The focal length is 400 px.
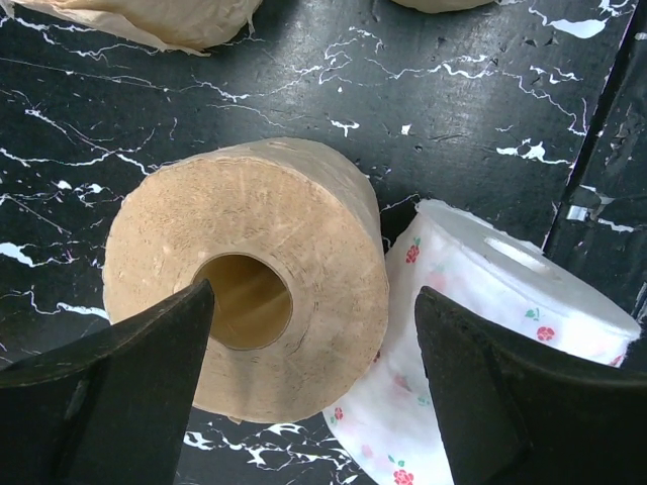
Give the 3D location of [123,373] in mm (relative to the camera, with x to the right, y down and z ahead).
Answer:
(-41, 28, 84)

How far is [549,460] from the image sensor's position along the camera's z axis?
65 mm

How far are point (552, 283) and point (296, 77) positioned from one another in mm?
163

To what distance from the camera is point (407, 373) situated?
160 mm

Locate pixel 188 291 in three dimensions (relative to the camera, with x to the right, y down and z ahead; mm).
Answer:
(-44, 16, 137)

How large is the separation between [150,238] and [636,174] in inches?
10.03

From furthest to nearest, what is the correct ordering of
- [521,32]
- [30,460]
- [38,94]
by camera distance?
[38,94] → [521,32] → [30,460]

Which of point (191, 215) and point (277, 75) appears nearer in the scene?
point (191, 215)

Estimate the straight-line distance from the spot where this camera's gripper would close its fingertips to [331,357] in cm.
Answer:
2.6

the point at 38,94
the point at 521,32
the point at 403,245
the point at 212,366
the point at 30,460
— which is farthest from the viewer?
the point at 38,94

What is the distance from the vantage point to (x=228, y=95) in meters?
0.225

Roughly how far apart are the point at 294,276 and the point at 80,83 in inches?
7.52

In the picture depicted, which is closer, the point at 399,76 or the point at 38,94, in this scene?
the point at 399,76

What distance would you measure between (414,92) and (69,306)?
0.896ft

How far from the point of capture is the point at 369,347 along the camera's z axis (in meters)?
0.149

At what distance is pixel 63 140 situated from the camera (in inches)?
9.58

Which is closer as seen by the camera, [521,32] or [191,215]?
[191,215]

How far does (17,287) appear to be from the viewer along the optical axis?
282mm

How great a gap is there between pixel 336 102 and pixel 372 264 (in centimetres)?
12.0

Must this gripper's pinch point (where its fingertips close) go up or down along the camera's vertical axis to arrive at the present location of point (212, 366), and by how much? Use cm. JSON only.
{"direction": "down", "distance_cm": 3.0}

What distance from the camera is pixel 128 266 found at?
0.147 meters

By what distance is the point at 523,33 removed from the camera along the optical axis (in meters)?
0.201

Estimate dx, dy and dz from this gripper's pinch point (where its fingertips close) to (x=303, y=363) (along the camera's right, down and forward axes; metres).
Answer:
(-0.003, 0.027, 0.005)

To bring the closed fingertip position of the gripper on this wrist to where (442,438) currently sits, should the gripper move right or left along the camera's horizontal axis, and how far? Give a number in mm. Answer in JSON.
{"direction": "right", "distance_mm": 39}

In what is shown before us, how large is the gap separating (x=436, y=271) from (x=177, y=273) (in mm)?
98

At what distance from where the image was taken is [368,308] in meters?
0.144

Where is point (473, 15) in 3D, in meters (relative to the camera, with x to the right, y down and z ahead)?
(0.081, -0.118, 0.201)
